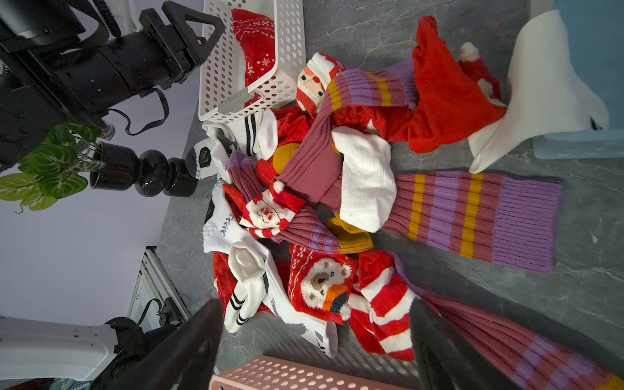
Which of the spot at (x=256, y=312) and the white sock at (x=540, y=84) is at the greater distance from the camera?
The spot at (x=256, y=312), by depth.
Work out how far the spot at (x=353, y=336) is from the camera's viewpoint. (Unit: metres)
0.276 m.
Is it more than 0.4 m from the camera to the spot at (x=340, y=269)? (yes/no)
No.
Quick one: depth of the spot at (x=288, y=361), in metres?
Roughly 0.317 m from the viewpoint.
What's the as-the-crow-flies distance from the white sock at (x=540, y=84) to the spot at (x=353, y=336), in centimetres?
That's roughly 28.9 cm.
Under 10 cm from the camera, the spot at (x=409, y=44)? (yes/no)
No.
